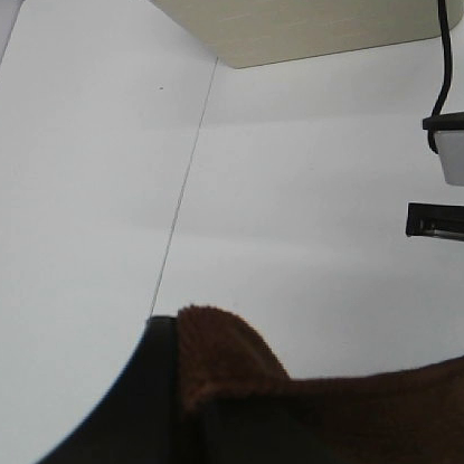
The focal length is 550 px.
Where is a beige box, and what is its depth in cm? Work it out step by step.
Position in the image: (304, 12)
Edges: (170, 17), (437, 17)
Size in pixels = 437 - 170 = 267 px
Actual size: about 29.7 cm
Depth = focal length * actual size / size in pixels = 550 * 29.7 / 267 = 61.2 cm
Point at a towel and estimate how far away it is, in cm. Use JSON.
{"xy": [237, 352], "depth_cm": 9.8}
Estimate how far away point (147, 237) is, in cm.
78.3
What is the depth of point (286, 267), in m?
0.641
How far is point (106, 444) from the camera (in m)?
0.071
